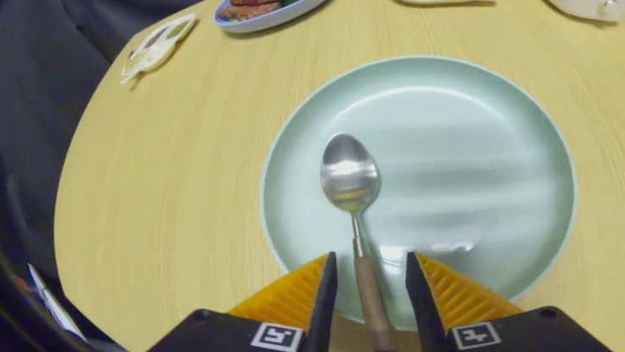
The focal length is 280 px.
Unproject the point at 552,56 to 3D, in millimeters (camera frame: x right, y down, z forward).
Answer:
(237, -132, 170)

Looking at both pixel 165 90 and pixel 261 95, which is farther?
pixel 165 90

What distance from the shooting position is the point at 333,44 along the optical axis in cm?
26.5

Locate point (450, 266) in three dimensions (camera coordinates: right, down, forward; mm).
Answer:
(80, 67, 145)

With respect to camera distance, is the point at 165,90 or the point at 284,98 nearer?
the point at 284,98

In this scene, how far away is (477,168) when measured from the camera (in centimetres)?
16.2

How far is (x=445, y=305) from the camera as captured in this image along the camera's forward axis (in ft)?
0.29

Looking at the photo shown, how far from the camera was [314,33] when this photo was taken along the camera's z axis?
286mm

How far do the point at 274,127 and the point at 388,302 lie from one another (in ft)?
0.59

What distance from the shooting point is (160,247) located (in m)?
0.23

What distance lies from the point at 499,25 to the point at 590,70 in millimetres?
123

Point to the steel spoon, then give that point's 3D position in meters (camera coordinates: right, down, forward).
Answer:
(355, 215), at (0.027, 0.030, 0.174)

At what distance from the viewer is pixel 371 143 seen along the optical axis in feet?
0.64

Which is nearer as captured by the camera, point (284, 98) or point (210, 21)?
point (284, 98)

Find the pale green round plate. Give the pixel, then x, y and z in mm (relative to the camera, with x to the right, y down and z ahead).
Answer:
(502, 108), at (139, -54, 162)

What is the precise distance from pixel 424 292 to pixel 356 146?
0.12 meters

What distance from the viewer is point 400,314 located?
135 mm

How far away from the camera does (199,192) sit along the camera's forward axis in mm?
236

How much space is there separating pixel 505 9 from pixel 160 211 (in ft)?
1.55

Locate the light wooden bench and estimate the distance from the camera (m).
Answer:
[178,151], 0.269 m
